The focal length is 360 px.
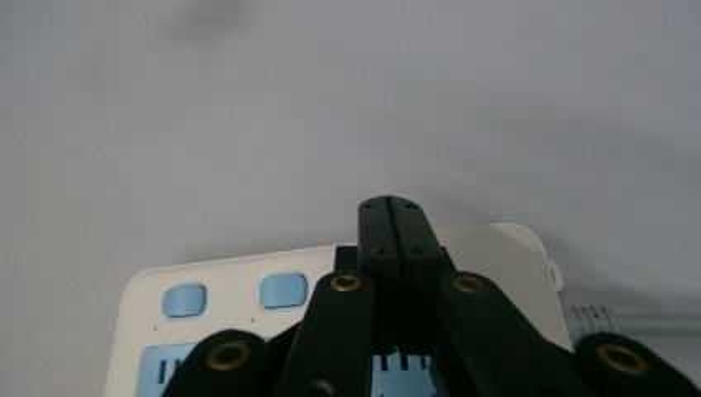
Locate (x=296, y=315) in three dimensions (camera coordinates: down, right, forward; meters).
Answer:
(0.041, -0.019, 0.126)

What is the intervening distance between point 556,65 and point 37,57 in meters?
0.364

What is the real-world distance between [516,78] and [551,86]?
0.050 feet

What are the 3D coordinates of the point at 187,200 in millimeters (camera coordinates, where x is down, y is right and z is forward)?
(2, -87, 192)

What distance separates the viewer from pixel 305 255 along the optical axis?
13.4 cm

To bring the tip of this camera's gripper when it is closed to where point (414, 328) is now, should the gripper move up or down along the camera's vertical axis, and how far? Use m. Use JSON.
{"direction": "down", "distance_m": 0.021}

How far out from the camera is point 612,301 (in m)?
0.127

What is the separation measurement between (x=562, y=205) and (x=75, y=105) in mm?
302

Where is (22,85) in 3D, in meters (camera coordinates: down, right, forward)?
(-0.086, -0.250, 0.272)

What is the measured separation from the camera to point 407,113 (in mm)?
176

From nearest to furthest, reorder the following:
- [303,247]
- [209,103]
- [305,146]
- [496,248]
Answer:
1. [496,248]
2. [303,247]
3. [305,146]
4. [209,103]

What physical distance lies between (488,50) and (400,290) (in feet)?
0.487

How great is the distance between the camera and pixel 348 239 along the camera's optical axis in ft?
0.528

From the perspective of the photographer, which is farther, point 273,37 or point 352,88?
point 273,37

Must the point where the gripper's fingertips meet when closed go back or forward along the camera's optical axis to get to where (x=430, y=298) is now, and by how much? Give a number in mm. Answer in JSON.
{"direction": "back", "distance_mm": 38}

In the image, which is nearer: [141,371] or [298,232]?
[141,371]

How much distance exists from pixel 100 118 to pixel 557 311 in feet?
0.906

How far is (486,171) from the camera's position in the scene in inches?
6.11

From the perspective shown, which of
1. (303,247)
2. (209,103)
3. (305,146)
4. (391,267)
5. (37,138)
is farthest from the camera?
(37,138)

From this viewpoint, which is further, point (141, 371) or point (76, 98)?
point (76, 98)

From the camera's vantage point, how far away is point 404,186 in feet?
0.535

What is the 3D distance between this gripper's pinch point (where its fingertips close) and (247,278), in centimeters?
5.9

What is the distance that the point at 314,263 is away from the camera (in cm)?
13.1

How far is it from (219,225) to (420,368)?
0.120 m

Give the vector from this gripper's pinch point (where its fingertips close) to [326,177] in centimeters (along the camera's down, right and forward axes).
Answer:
(-1.6, -2.0, 6.3)

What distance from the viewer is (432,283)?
0.074m

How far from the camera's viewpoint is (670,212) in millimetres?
131
